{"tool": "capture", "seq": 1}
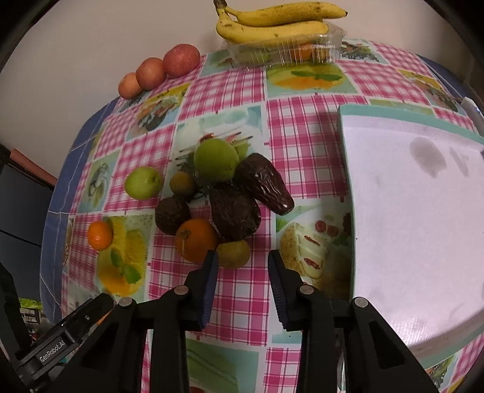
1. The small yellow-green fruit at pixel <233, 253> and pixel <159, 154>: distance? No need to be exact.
Approximately 17 cm.
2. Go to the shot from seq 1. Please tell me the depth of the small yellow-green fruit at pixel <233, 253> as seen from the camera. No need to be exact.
The small yellow-green fruit at pixel <233, 253> sits about 13 cm away.
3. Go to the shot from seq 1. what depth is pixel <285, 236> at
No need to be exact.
I'd estimate 14 cm.
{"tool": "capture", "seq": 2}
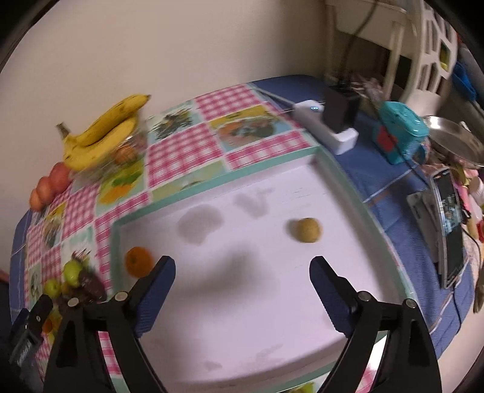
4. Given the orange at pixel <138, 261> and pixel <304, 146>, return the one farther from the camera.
pixel <304, 146>
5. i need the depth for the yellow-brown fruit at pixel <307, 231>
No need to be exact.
18 cm.
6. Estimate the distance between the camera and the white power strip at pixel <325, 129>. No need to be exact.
Maybe 24 cm.
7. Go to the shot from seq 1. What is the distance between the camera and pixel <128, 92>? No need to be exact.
It's about 32 cm away.
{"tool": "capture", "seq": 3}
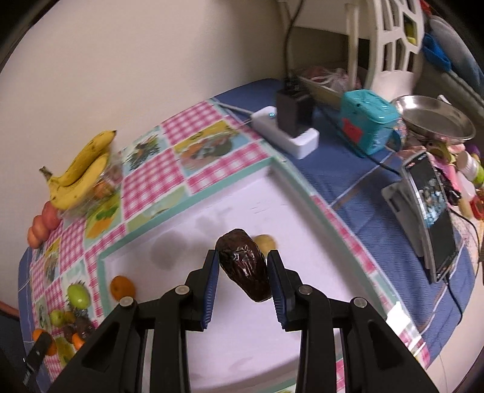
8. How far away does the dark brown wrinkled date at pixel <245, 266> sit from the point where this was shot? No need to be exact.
Looks like 11 cm.
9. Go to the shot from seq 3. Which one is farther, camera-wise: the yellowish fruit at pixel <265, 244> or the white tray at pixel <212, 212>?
The white tray is more distant.
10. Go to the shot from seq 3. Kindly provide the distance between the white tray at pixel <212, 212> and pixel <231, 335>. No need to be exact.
Around 15 cm.
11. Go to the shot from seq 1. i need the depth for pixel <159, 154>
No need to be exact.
Estimated at 22 cm.
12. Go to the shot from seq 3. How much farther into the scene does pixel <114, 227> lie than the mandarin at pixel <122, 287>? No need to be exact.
It's 8 cm farther away.
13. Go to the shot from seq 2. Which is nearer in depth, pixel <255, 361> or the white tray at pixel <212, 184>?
Pixel <255, 361> is nearer the lens.
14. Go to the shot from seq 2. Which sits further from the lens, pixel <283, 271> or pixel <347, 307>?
Pixel <283, 271>, it's more distant.
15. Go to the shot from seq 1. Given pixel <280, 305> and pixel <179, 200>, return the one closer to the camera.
That would be pixel <280, 305>.
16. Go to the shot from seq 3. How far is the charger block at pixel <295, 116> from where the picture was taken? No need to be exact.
Depth: 21 cm.
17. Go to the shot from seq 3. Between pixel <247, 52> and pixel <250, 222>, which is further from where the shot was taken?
The farther one is pixel <247, 52>.
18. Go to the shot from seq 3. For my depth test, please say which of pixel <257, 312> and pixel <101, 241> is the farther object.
Pixel <101, 241> is the more distant one.
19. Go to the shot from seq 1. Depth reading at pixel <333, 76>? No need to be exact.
Somewhere near 18 cm.
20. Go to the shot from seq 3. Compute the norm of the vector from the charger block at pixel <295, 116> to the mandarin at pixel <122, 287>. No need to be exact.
About 31 cm, straight-line.
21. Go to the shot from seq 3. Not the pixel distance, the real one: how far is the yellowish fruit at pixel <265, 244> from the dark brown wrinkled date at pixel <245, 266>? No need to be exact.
The distance is about 8 cm.
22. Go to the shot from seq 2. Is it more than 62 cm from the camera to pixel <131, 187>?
No
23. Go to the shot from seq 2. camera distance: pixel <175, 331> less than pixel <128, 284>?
Yes
